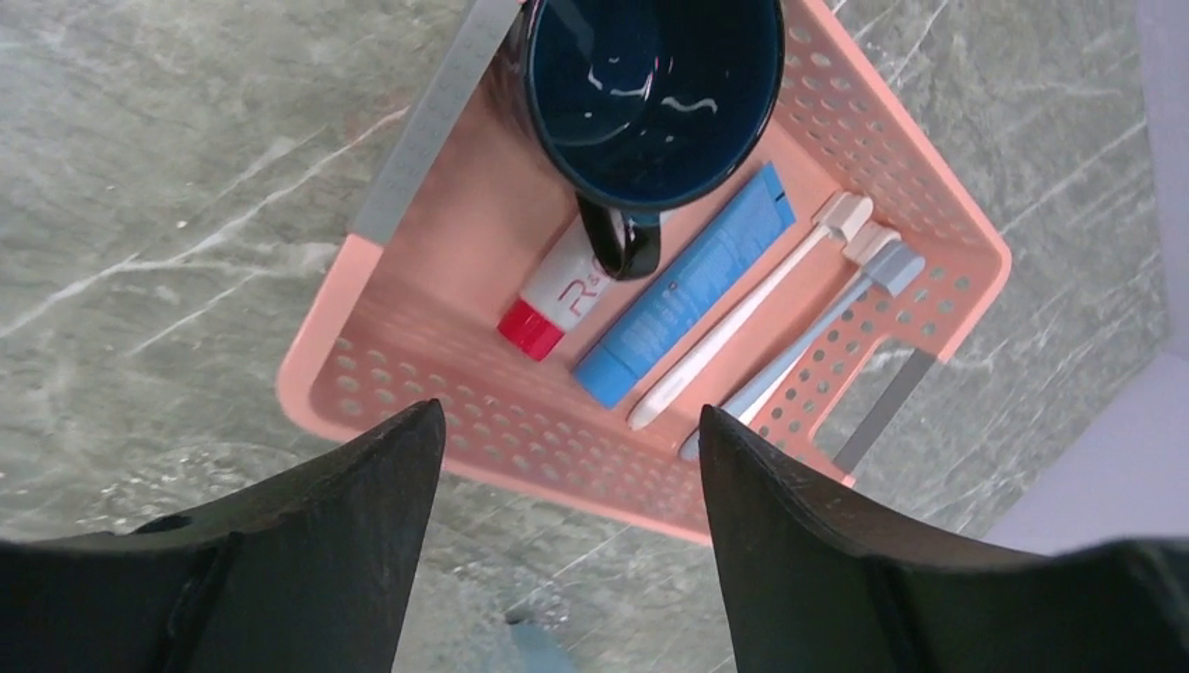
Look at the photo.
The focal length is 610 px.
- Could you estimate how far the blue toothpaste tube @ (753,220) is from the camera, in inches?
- The blue toothpaste tube @ (753,220) sits about 12 in away.
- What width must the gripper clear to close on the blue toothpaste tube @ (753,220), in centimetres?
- Looks like 3 cm.
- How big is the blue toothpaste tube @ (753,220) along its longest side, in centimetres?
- Roughly 15 cm.
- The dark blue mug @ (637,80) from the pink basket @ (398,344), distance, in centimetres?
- It comes to 15 cm.
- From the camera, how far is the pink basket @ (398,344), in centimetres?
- Roughly 27 cm from the viewpoint.
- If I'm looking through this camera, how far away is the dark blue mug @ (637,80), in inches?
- Maybe 10 in.
